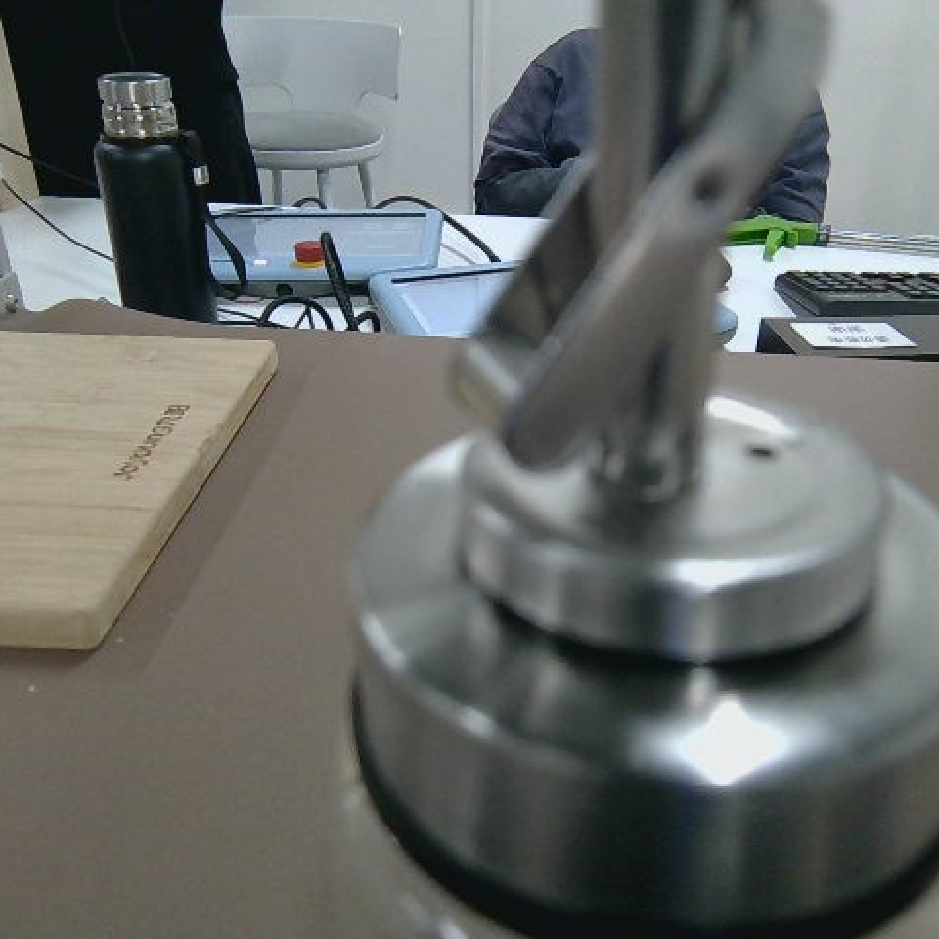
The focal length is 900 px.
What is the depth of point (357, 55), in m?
1.95
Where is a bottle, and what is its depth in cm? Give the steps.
Pixel: (151, 167)
Opposite edges: (101, 202), (203, 194)
Apparent size = sqrt((203 - 101)^2 + (202 - 194)^2) = 102 px
Real size ≈ 7.2 cm
Depth = focal length * real size / apparent size = 900 * 7.2 / 102 = 63.5 cm
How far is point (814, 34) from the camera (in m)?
0.12
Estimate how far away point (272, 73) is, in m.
2.09
